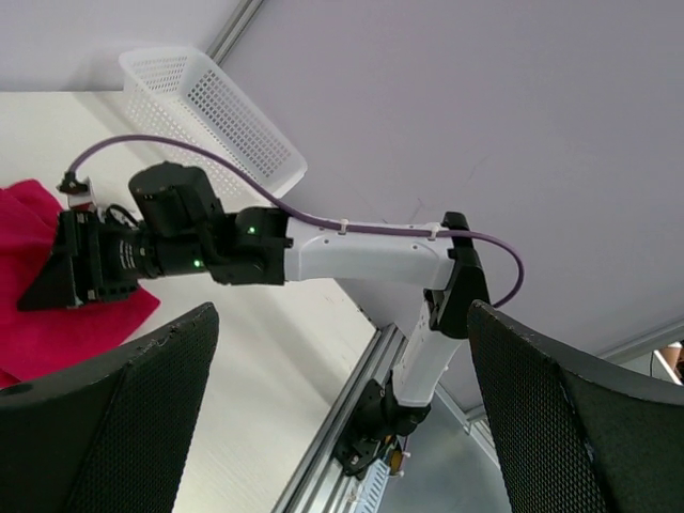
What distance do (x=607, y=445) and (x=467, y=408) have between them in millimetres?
1045

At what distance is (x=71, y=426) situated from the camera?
71 mm

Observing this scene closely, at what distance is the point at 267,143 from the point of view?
0.938 metres

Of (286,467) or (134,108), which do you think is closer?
(286,467)

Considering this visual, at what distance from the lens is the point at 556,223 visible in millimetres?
810

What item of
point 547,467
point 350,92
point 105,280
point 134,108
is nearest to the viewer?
point 547,467

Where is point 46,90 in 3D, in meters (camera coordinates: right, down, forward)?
(-0.489, -0.277, 0.676)

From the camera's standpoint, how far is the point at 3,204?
49.6 centimetres

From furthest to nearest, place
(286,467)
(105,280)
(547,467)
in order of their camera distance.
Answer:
(286,467) → (105,280) → (547,467)

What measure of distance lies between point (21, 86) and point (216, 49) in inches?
15.65

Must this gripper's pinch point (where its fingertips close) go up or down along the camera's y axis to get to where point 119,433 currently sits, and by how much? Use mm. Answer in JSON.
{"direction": "down", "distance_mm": 18}

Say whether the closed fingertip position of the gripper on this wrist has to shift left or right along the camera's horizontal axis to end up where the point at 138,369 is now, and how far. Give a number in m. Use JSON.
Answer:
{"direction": "left", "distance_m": 0.045}

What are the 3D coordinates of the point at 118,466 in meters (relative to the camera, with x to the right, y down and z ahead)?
(-0.047, 0.043, 0.085)

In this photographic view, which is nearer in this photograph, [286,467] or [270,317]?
[286,467]

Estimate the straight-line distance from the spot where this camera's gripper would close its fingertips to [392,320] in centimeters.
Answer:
89.3

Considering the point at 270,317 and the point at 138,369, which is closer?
the point at 138,369

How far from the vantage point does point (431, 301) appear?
1.731 ft

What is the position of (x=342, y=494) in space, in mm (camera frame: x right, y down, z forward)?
(-5, 360, 636)

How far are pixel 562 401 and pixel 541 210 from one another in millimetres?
810

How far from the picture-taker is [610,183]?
29.61 inches

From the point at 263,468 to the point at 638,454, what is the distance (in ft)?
1.941

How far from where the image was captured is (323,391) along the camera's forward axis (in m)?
0.734

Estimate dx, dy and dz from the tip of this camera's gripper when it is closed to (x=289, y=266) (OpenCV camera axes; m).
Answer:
(-0.059, -0.010, 0.302)

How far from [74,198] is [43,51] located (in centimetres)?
32.7

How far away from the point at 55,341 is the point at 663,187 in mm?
944

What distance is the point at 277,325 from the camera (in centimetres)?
74.4

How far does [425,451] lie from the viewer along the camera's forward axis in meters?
0.837
